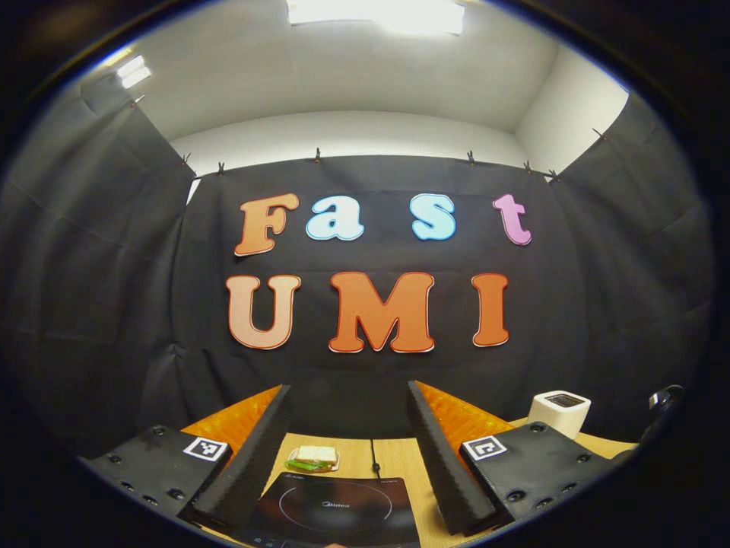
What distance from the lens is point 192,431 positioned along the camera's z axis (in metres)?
0.068

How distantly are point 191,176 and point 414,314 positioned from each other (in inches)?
65.75

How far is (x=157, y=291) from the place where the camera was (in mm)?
771

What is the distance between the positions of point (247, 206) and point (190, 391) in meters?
1.036

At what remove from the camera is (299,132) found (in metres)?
1.975

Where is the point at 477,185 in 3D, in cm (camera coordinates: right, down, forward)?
(52.6, -46.0, 96.7)

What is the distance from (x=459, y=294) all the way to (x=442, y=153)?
1.723m

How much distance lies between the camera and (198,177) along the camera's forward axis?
1.236 metres

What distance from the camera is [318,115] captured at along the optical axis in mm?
2084

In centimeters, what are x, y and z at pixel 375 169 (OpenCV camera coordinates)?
(5.8, -56.4, 105.9)

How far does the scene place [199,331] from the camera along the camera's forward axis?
0.850m

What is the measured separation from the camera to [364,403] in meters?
0.741

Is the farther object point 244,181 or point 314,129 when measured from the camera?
point 314,129

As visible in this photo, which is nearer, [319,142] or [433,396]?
[433,396]

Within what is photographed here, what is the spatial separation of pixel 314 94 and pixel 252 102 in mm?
724

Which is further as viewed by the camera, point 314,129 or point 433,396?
point 314,129

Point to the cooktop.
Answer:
[338,510]

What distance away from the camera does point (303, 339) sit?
827mm
